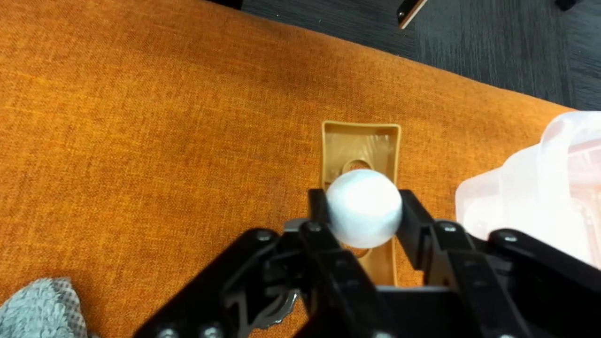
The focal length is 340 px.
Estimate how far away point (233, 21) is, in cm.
33.7
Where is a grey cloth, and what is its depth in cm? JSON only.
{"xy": [40, 312], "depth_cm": 21.6}
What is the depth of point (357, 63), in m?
0.37
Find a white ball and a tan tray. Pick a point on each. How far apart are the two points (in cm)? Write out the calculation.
White ball: pixel (362, 194), depth ≈ 14.8 cm
Tan tray: pixel (359, 146), depth ≈ 18.8 cm
Difference in the image plane ≈ 2.4 cm
Depth difference = 18.8 - 14.8 = 4.0 cm
Total distance = √(difference in the image plane² + depth difference²) = √(2.4² + 4.0²) = 4.7 cm
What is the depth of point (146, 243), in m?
0.27
